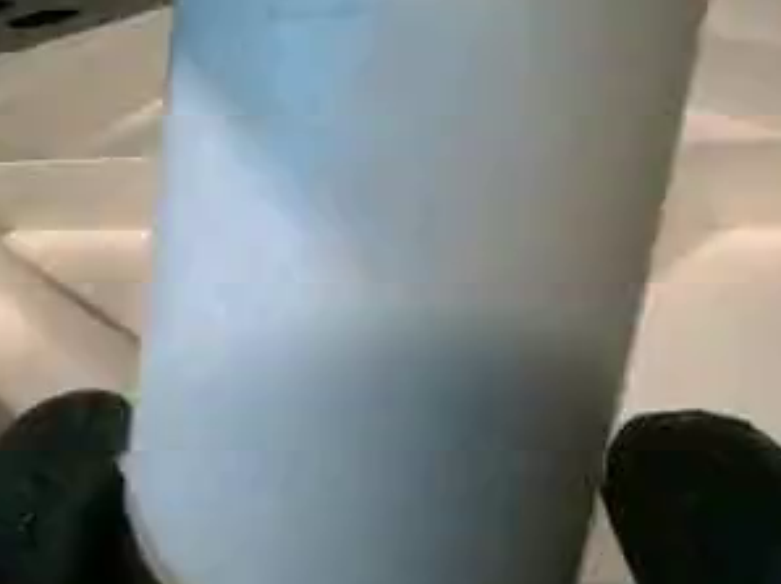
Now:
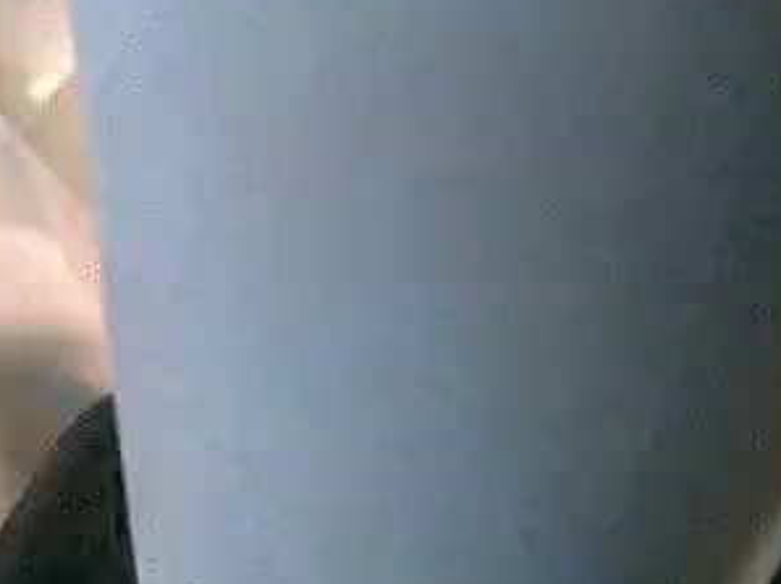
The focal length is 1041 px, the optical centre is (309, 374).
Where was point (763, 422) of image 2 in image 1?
on the gripper
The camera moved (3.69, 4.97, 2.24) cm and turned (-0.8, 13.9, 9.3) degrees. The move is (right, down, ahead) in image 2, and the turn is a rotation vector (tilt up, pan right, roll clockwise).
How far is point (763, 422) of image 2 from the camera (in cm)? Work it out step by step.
In image 1: it moves with the camera, so can't triangulate
Depth by eye ≈ 5.1 cm
